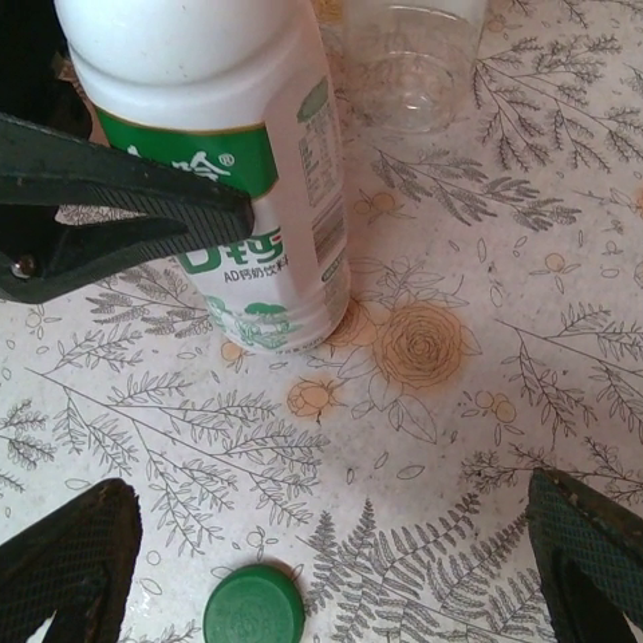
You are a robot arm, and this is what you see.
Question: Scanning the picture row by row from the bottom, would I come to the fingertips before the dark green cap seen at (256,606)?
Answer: No.

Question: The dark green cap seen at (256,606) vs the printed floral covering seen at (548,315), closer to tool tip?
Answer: I'd say the dark green cap.

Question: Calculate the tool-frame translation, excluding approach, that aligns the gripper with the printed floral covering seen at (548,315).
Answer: It's 10.3 cm to the right and 3.3 cm down in the gripper's frame.

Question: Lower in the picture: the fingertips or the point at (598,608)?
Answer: The point at (598,608) is lower in the picture.

